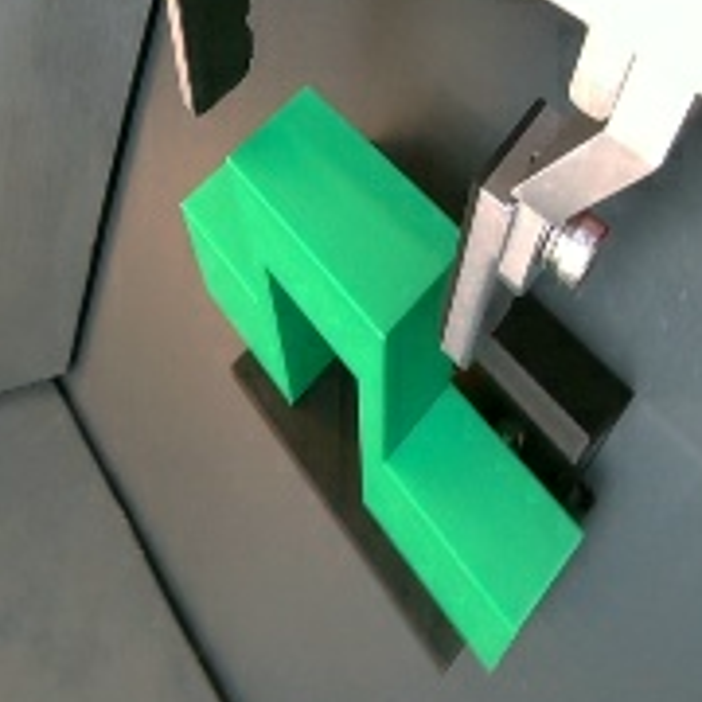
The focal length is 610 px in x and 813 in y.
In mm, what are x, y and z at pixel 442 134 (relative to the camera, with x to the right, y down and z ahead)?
(34, -61, 228)

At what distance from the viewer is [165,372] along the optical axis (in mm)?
343

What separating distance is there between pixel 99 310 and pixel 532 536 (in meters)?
0.296

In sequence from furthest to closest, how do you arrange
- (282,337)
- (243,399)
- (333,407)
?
(243,399), (333,407), (282,337)

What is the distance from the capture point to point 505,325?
0.183 m

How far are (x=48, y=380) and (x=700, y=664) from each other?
1.282ft

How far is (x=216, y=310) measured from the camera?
31.1cm

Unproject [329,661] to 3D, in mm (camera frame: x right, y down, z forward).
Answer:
(-11, 109, 291)

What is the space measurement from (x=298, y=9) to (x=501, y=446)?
0.166 m

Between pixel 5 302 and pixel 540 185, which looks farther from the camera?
pixel 5 302

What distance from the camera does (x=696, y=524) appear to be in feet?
0.639

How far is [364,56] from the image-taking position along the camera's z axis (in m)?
0.244

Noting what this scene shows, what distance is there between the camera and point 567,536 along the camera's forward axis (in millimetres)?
178

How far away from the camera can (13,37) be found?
30.8 cm

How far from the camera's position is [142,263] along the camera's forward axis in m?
0.345

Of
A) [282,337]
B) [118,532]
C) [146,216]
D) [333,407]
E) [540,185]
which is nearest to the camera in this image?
[540,185]

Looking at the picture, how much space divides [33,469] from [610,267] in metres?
0.359

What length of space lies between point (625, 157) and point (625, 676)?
16.6 cm

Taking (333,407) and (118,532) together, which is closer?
(333,407)

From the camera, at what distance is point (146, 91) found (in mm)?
326

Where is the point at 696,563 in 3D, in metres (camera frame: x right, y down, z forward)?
(0.104, 0.048, 0.196)

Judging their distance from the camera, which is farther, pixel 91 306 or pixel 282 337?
pixel 91 306

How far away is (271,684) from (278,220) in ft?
0.739
